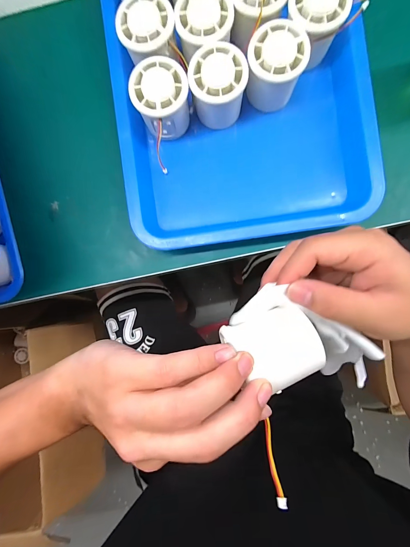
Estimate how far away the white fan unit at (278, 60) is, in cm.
27.3
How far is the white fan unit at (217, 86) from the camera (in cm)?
27.6
